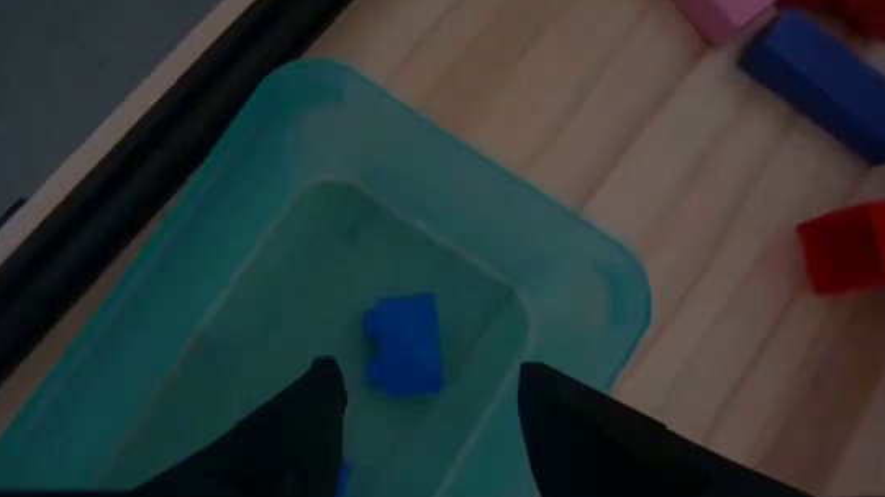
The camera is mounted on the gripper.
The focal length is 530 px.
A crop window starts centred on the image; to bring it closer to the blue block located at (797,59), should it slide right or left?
right
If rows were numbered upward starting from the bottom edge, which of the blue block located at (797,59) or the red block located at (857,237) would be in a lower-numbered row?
the red block
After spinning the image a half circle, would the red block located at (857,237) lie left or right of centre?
left
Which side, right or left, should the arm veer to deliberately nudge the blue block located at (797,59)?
right
